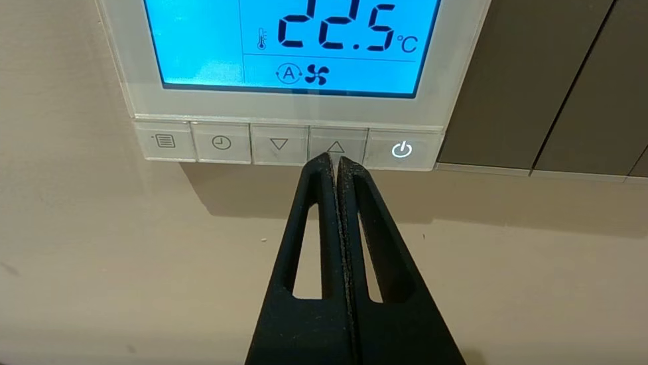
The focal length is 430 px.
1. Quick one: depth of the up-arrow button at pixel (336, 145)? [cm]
approximately 12.2 cm
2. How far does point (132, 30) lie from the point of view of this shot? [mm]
approximately 98 mm
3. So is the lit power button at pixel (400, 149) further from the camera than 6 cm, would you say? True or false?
true
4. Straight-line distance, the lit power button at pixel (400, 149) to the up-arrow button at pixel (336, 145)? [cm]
approximately 1.8 cm
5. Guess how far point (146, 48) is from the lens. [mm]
approximately 101 mm
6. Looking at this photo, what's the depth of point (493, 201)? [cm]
approximately 16.6 cm
